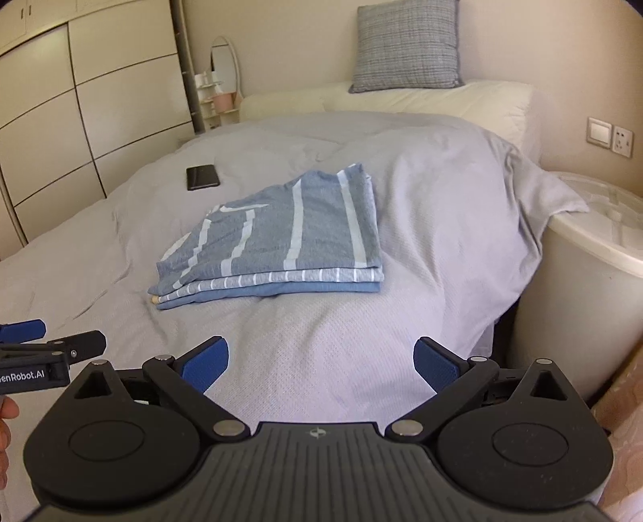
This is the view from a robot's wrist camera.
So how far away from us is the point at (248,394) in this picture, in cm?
23.8

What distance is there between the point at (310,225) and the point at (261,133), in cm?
63.2

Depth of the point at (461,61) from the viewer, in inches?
27.5

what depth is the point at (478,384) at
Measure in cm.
7.2

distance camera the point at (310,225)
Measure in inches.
15.7

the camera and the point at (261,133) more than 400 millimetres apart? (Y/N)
Y

